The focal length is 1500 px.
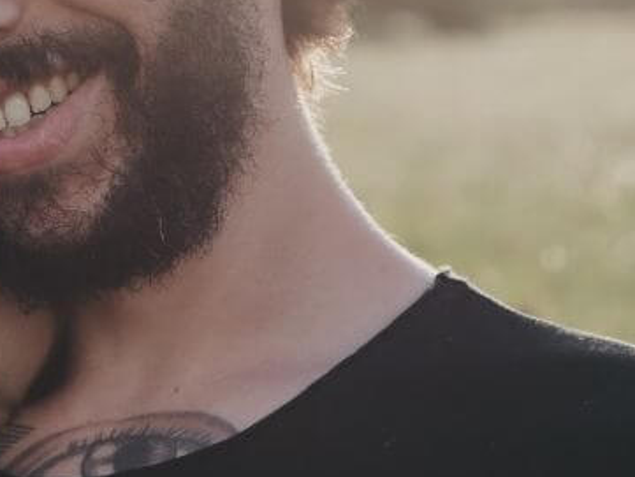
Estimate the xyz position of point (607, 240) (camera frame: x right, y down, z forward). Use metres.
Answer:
(1.78, 0.01, 9.19)

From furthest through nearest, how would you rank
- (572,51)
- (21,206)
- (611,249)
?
(572,51)
(611,249)
(21,206)

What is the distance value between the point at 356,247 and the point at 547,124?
14.8 m

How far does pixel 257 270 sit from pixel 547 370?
42cm

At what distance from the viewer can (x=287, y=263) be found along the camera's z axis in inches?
73.3

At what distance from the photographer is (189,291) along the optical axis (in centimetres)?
190

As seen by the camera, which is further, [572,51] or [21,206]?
[572,51]

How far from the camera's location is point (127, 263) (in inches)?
72.4

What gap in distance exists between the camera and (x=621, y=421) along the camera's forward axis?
5.07ft

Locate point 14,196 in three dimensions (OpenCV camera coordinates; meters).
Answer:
(-0.36, -0.05, 1.81)

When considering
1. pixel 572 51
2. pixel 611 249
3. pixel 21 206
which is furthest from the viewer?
pixel 572 51

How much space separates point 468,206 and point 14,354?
8.77m

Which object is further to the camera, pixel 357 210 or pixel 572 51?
pixel 572 51

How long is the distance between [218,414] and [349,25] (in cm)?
80

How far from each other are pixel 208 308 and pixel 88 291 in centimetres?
15

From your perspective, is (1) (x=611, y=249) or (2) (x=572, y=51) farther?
(2) (x=572, y=51)

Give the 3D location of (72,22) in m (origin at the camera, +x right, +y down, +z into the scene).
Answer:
(-0.29, -0.25, 1.75)

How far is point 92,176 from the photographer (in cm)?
181

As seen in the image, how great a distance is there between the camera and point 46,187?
1.80 metres

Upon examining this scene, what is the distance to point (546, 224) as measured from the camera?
10.0 m

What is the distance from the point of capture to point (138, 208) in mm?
1812

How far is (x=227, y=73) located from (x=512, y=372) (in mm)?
535

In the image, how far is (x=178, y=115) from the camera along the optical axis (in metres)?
1.81
